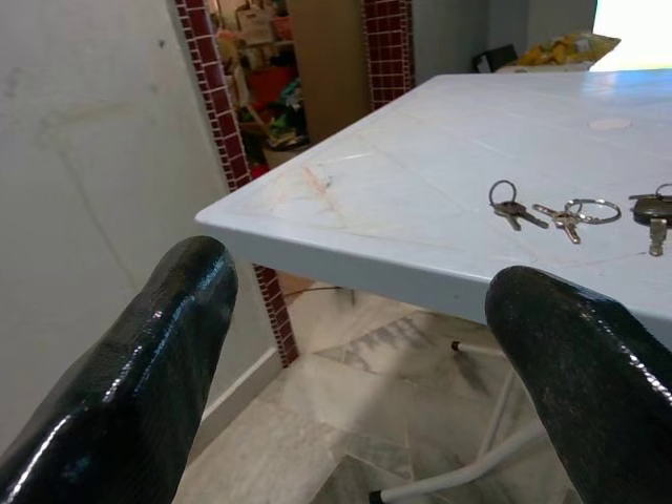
With the surface at (457, 286) as zero, what's the depth of the surface at (244, 401)?
A. 33 inches
B. 57 inches
C. 18 inches
A
The surface at (244, 401) from the surface at (510, 209), distance?
A. 18 inches
B. 39 inches
C. 26 inches
B
Guess how far the surface at (652, 231) is from the lens.
A. 13 inches
B. 7 inches
A
Which is the closer of the two, the surface at (30, 425) or the surface at (151, 64)?
A. the surface at (151, 64)
B. the surface at (30, 425)
B
The surface at (287, 354) or the surface at (510, 209): which one is farther away from the camera?
A. the surface at (287, 354)
B. the surface at (510, 209)
A
